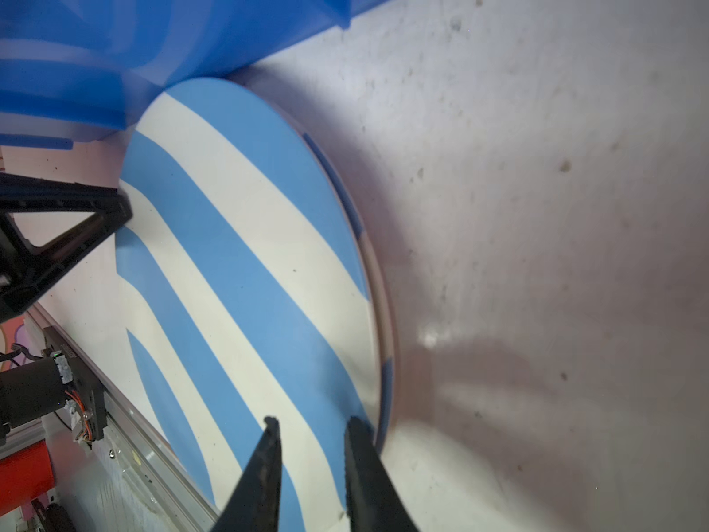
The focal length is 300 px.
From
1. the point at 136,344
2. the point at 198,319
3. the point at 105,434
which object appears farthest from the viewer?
the point at 105,434

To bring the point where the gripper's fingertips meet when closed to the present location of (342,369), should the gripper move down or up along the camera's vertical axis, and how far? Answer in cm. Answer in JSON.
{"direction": "up", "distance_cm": 1.9}

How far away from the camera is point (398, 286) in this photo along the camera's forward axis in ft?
0.33

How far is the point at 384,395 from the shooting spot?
0.308 ft

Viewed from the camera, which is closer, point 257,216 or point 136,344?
point 257,216

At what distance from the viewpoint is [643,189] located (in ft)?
0.23

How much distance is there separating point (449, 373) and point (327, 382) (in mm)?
39

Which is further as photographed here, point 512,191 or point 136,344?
point 136,344

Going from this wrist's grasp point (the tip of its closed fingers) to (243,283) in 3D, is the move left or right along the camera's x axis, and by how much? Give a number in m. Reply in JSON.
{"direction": "left", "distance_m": 0.032}

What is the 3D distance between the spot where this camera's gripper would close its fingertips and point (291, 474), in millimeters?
45

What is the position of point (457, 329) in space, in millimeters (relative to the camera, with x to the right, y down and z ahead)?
(30, 18, 95)

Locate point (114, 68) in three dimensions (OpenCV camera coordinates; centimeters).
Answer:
(-8.9, -6.9, 9.9)

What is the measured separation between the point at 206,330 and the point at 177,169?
7.5 cm

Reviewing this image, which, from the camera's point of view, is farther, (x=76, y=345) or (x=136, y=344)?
(x=76, y=345)

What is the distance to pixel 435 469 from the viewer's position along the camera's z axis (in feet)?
0.35

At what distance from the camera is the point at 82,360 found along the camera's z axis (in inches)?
12.50

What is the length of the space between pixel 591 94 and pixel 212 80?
109 millimetres

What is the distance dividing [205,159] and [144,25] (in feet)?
0.14

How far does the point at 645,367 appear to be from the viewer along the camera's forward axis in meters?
0.08

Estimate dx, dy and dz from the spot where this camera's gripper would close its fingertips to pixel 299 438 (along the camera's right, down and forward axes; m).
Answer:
(-0.008, 0.014, 0.024)

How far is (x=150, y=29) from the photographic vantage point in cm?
8.0

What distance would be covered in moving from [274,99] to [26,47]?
0.08m

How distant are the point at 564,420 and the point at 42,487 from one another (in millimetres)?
920

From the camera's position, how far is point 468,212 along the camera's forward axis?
0.09 metres

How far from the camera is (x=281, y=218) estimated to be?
0.10m

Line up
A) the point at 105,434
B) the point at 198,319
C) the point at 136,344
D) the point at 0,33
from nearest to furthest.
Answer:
the point at 0,33 → the point at 198,319 → the point at 136,344 → the point at 105,434

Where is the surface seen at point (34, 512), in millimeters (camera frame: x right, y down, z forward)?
(-670, 486, 535)
